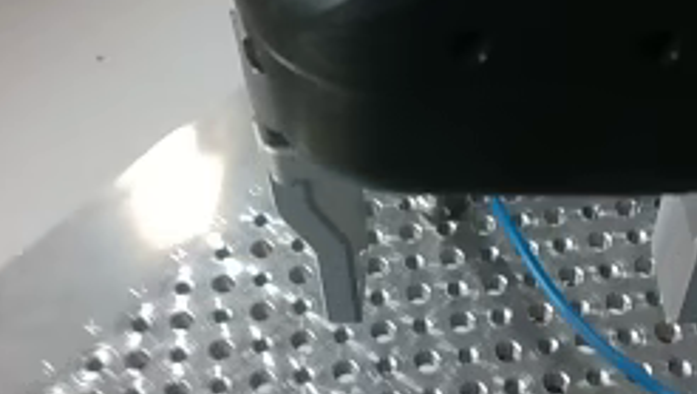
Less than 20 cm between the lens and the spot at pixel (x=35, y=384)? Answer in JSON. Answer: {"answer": false}
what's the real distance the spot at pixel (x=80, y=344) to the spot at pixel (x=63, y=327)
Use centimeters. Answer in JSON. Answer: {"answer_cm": 1.1}
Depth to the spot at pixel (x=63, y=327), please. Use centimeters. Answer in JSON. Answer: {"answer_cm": 32.2}
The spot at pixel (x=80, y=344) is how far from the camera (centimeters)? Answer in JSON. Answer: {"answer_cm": 31.6}
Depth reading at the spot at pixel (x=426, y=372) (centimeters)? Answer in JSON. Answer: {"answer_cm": 29.1}
